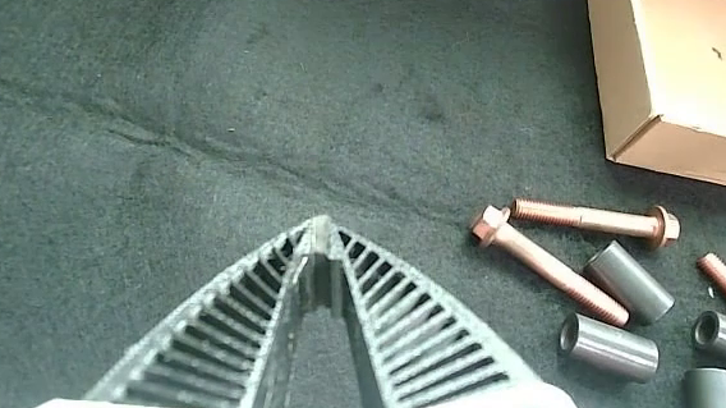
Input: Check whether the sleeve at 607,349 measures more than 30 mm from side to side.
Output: Nope.
